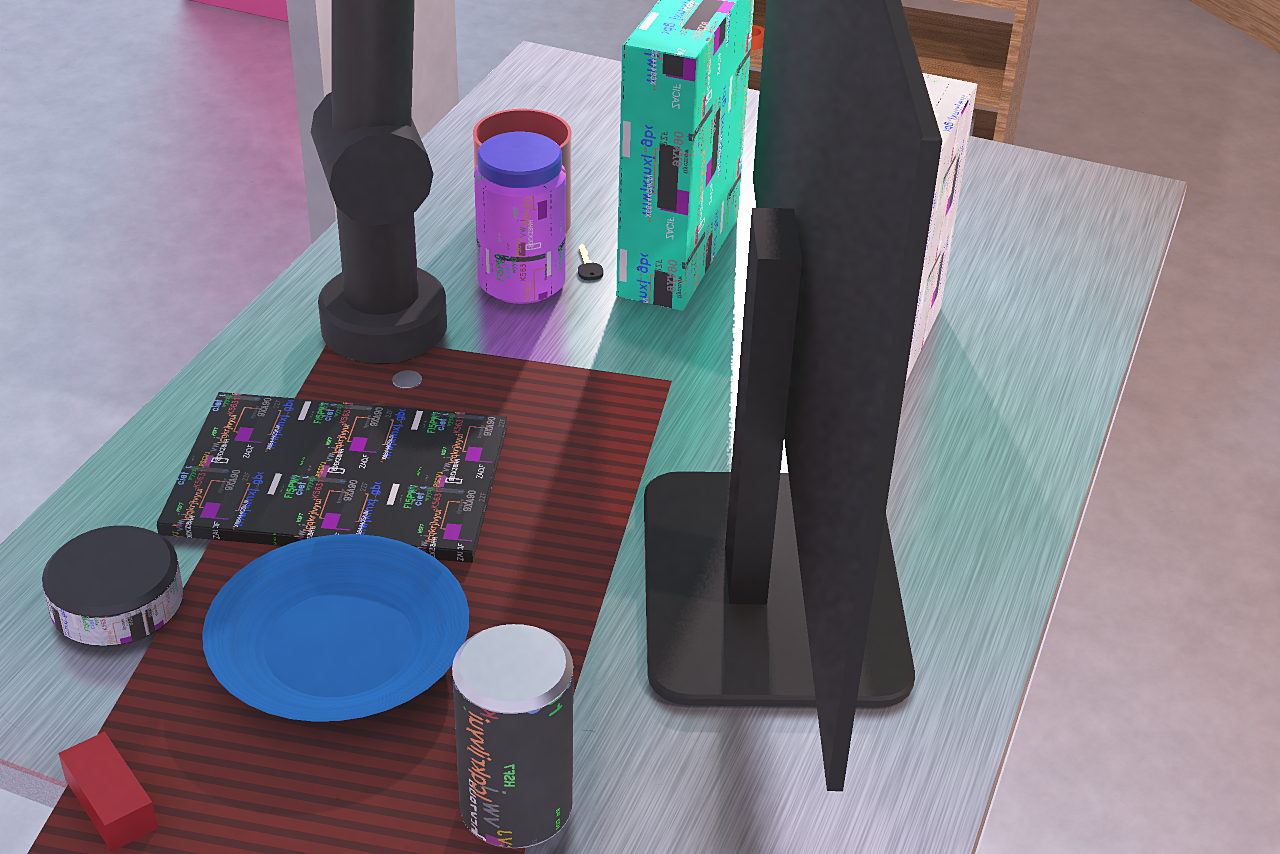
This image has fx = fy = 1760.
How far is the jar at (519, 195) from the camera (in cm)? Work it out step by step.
True span: about 13.7 cm
Edges: (519, 132), (519, 303)
Apparent span = 303 - 132 = 171 px
Depth = focal length * true span / apparent span = 1760 * 13.7 / 171 = 141.0 cm
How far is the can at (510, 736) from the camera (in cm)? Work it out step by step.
True span: about 6.4 cm
Edges: (456, 736), (572, 736)
Apparent span = 572 - 456 = 116 px
Depth = focal length * true span / apparent span = 1760 * 6.4 / 116 = 97.1 cm
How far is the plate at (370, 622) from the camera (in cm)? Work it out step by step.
True span: about 16.7 cm
Edges: (203, 646), (468, 608)
Apparent span = sqrt((468 - 203)^2 + (646 - 608)^2) = 268 px
Depth = focal length * true span / apparent span = 1760 * 16.7 / 268 = 109.7 cm
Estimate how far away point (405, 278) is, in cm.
135.4
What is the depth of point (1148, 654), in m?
2.44
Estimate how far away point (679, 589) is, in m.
1.17
